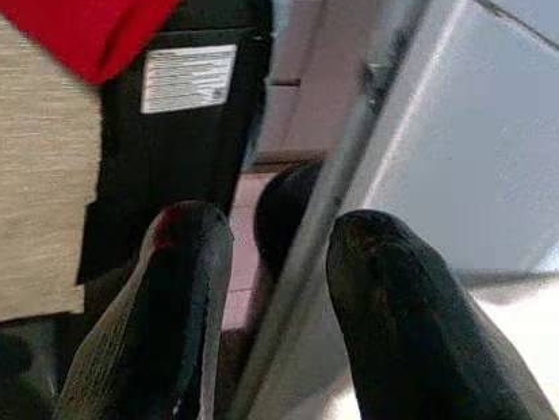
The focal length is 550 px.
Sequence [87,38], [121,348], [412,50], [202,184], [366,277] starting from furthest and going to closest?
[202,184], [412,50], [87,38], [366,277], [121,348]

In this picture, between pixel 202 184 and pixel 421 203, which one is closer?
pixel 421 203

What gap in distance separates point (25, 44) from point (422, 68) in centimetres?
24.2

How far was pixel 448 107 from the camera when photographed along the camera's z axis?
341 millimetres

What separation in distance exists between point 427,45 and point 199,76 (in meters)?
0.151

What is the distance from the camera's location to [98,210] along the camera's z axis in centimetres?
40.2

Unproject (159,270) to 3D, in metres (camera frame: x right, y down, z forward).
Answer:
(-0.017, 0.008, 0.075)

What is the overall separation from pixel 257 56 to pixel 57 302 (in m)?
0.261

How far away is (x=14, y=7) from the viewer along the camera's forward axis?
0.270 metres

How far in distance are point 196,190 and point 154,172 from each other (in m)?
0.049

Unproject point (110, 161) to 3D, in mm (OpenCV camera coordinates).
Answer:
(-121, -34, 377)

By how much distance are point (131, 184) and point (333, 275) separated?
1.074 feet

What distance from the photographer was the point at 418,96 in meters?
0.361

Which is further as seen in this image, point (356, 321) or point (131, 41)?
point (131, 41)

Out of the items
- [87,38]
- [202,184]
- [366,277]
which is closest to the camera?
[366,277]

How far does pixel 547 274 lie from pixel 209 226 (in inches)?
10.40

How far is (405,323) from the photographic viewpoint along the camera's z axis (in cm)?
7.1

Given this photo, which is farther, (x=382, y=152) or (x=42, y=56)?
(x=382, y=152)

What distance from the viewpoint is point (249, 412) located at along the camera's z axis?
663 millimetres

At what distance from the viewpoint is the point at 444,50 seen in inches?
13.28

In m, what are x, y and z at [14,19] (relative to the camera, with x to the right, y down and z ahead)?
(-0.143, -0.102, 0.275)

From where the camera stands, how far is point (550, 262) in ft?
0.981

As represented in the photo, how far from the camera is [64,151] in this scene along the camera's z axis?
13.83 inches
